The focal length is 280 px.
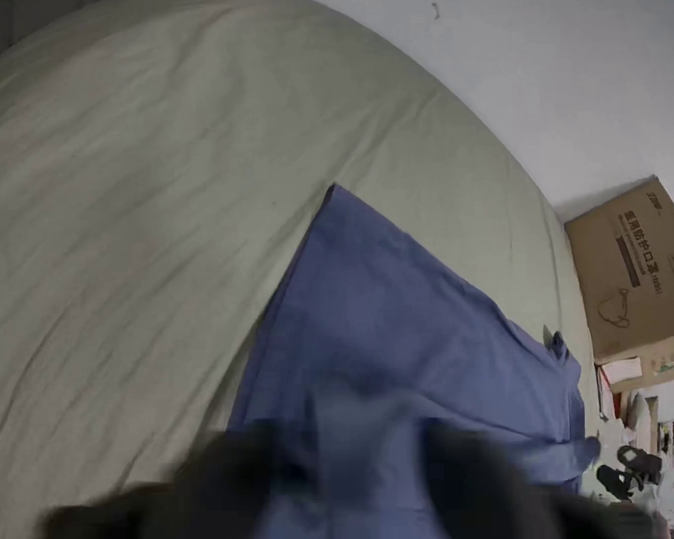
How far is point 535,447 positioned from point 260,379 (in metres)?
0.338

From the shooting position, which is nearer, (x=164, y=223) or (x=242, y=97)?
(x=164, y=223)

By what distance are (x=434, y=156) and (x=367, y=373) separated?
348 mm

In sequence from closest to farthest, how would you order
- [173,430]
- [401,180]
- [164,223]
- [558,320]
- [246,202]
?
[173,430], [164,223], [246,202], [401,180], [558,320]

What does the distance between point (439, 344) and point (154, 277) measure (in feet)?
0.746

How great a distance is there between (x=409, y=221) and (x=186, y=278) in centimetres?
21.9

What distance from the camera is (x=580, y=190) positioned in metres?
0.789

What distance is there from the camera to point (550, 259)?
0.569 metres

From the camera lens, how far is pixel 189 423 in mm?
124

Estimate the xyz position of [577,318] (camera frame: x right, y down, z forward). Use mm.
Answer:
(641, 108, 565)

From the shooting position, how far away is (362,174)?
0.280 m

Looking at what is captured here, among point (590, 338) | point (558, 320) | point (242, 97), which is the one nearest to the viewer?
point (242, 97)

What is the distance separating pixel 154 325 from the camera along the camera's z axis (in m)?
0.137

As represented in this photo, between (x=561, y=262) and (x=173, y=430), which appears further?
(x=561, y=262)

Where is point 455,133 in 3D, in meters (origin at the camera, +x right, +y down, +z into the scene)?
(0.236, -0.287, 0.509)

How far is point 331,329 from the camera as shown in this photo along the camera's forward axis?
18.9 cm

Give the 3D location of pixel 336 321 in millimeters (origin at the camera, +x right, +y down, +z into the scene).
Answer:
(0, 36, 194)

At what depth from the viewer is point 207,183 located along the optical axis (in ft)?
0.621

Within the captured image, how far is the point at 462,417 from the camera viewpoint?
207mm

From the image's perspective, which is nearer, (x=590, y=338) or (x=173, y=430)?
(x=173, y=430)

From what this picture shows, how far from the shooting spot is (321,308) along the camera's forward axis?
193 millimetres

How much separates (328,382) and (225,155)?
0.188 meters

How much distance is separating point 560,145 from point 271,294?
1047 millimetres
